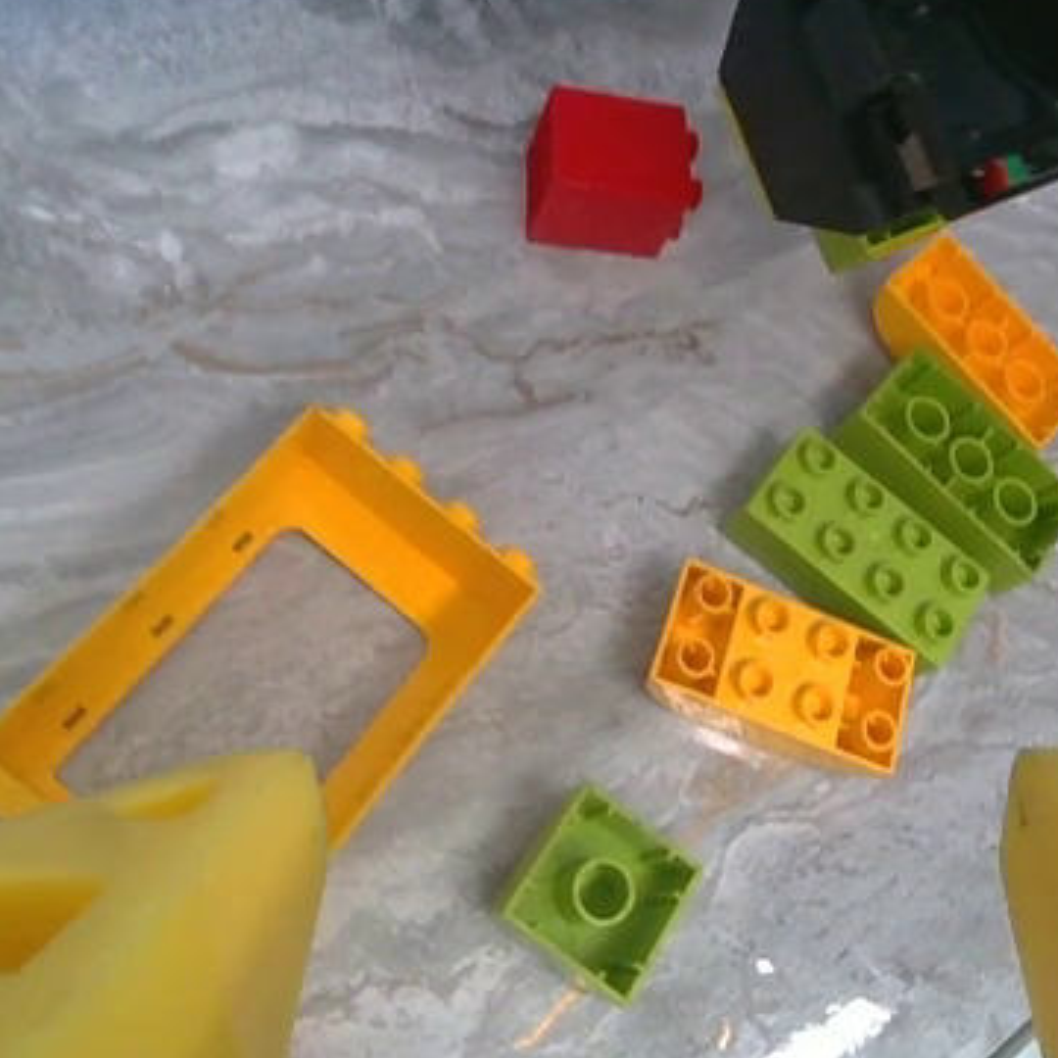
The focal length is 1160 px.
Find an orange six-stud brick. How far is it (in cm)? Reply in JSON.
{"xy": [783, 665], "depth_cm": 27.4}
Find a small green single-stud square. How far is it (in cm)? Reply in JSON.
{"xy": [606, 886], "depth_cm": 24.2}
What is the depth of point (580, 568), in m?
0.288
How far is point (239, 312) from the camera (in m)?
0.287
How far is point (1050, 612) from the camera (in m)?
0.325
